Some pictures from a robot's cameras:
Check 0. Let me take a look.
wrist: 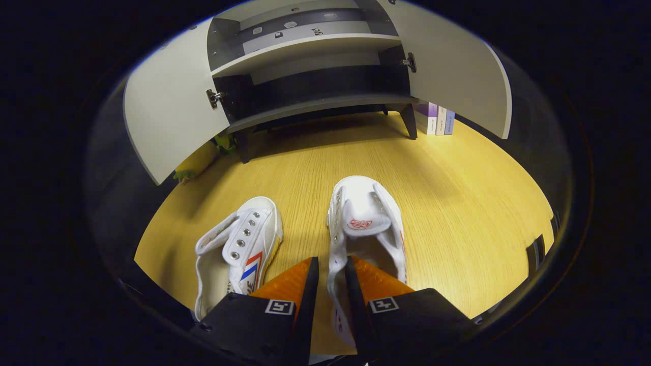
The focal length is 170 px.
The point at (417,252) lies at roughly 159 mm from the camera.
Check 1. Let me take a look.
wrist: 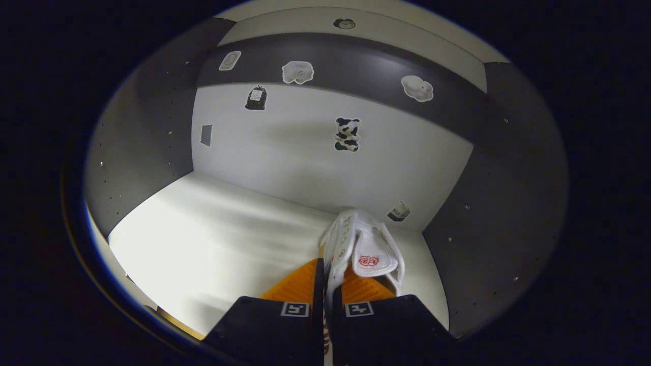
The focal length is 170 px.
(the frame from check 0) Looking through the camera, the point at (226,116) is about 321 mm away.
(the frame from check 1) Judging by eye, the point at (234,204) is 237 mm from the camera.
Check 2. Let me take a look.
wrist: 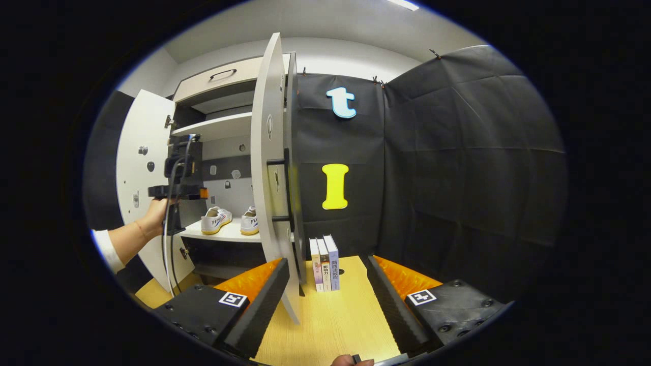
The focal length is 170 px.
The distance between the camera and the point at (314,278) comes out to 709 mm.
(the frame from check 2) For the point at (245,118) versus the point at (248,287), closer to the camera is the point at (248,287).
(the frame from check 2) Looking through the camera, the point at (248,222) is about 501 mm away.
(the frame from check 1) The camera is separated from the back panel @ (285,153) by 233 mm.
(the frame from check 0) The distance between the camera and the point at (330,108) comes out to 307 mm.
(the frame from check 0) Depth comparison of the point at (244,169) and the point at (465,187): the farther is the point at (244,169).
